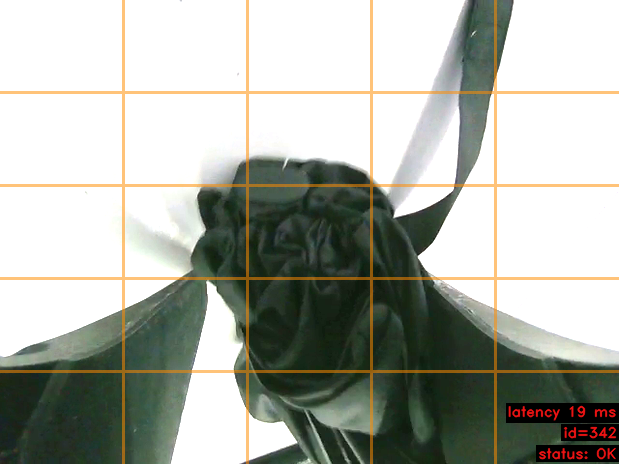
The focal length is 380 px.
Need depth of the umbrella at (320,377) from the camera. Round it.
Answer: 10cm.
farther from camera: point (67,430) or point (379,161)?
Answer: Point (379,161).
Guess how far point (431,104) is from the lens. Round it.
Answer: 18cm.
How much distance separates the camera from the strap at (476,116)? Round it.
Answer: 19cm.
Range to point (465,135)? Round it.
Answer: 19cm.
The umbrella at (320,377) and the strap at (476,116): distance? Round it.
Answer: 16cm.
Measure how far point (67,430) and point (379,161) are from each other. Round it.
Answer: 15cm.
